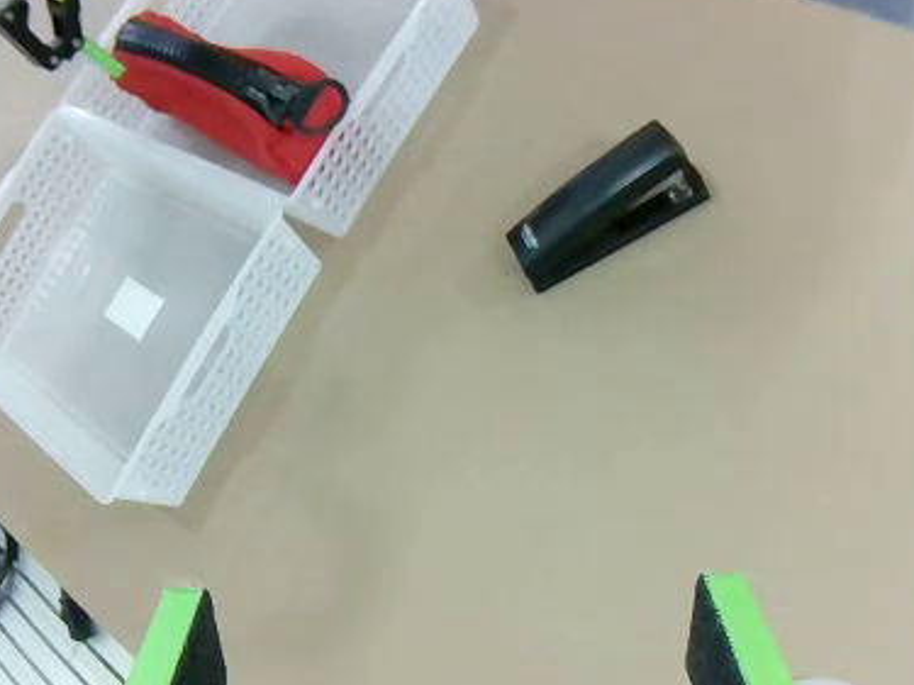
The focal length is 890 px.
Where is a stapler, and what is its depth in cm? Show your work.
Position in the image: (610, 203)
Edge pixels: (516, 258), (685, 156)
Size in the image = √((685 − 516)² + (258 − 156)²) = 197 px
Real size ≈ 11.2 cm
Distance from the camera = focal length × real size ÷ size in the image = 890 × 11.2 ÷ 197 = 50.6 cm
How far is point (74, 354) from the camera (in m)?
0.661
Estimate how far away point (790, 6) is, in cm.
52.4
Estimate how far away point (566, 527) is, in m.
0.473
